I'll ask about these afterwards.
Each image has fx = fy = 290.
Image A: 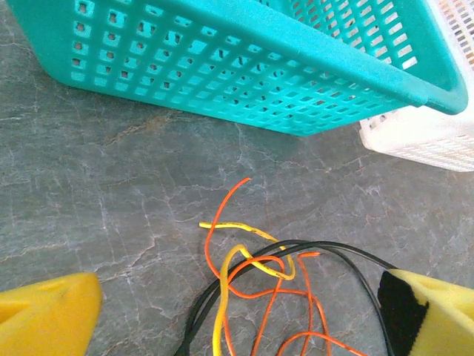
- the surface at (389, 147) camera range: 27.4 centimeters.
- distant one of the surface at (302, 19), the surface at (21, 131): The surface at (302, 19).
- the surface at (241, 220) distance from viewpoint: 18.9 centimeters.
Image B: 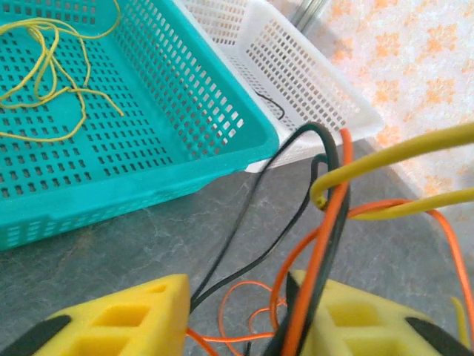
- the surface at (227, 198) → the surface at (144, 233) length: 10.9 centimeters.
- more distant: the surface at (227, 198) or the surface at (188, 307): The surface at (227, 198).
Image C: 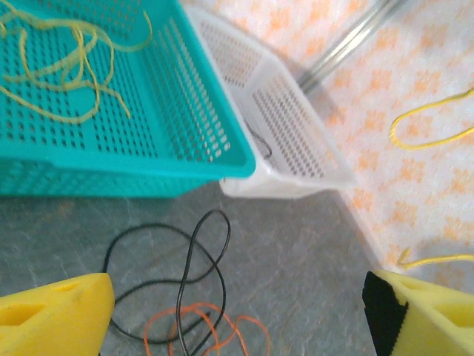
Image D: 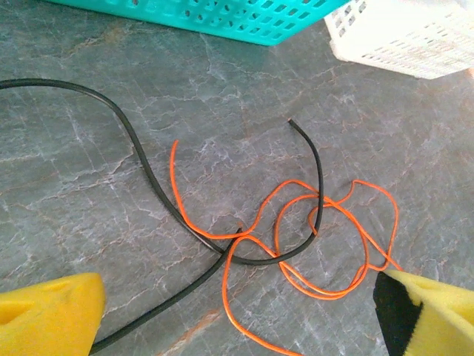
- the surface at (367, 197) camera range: 24.1 centimeters.
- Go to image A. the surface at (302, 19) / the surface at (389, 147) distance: 14.9 centimeters.
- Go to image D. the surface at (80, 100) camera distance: 14.9 centimeters.
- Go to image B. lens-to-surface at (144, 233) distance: 26.8 centimeters.
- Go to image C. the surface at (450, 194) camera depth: 56.8 centimeters.
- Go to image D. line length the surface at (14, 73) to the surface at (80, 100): 3.0 centimeters.
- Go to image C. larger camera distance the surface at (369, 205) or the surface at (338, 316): The surface at (369, 205).
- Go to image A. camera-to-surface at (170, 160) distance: 17.9 centimeters.
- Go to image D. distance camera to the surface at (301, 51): 26.4 centimeters.
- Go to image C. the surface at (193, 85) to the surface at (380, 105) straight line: 49.0 centimeters.
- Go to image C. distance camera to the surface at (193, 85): 38.3 centimeters.
